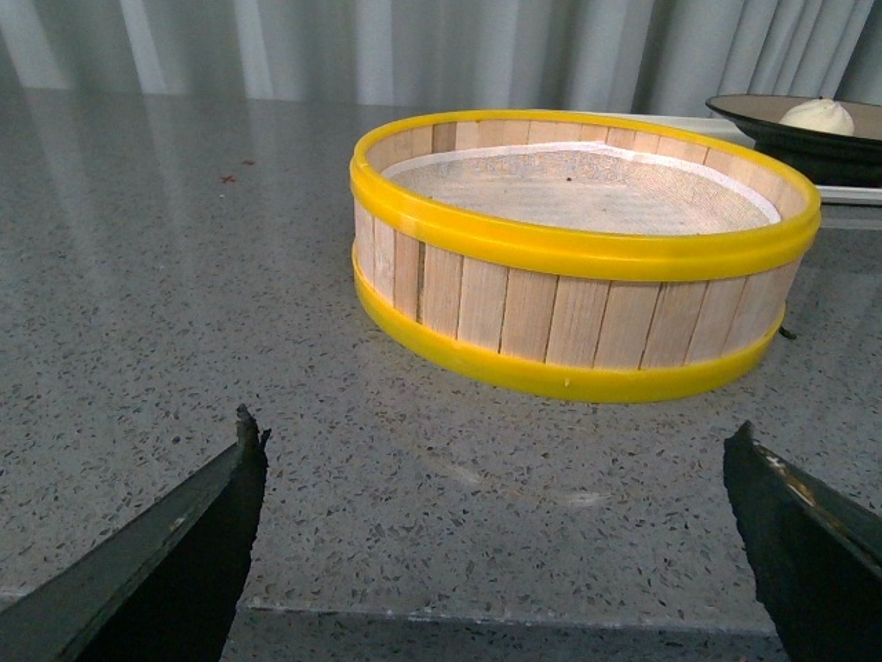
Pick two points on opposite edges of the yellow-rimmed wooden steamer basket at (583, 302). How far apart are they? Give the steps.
True span ~ 18.2 cm
Edges: (356, 229), (790, 283)
Apparent span = sqrt((790 - 356)**2 + (283 - 229)**2) = 437 px
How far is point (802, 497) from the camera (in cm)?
8.0
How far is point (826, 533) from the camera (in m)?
0.076
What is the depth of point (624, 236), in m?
0.183
